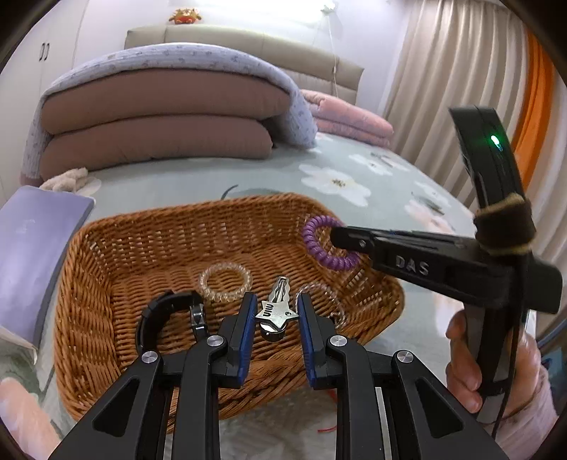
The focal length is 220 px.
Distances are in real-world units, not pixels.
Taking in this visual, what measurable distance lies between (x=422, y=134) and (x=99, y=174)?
2.115 m

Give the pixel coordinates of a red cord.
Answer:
(328, 428)

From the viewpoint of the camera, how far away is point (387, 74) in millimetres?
1534

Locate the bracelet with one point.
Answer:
(315,246)

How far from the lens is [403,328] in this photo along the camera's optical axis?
0.224 metres

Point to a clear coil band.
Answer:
(225,281)

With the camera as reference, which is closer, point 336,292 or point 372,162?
point 336,292

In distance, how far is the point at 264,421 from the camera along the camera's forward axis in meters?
0.129

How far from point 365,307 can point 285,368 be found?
12.2cm

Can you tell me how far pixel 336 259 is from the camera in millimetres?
161

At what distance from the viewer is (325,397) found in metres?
0.152

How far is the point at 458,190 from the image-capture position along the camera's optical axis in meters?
1.248

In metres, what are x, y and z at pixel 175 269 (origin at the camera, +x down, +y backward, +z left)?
(0.028, -0.210, 0.108)

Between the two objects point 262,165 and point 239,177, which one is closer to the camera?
point 239,177

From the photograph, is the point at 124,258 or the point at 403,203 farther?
the point at 403,203

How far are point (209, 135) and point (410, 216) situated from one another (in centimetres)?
52.2

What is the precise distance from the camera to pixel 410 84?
1353 millimetres

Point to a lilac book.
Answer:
[25, 255]

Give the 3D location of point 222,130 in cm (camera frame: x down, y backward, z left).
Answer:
(-25.4, -44.1, 12.9)

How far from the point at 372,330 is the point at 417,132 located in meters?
2.033

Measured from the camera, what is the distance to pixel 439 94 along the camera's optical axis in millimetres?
1133

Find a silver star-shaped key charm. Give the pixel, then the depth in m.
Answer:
[275, 311], 0.119 m

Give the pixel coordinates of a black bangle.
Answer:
(160, 315)
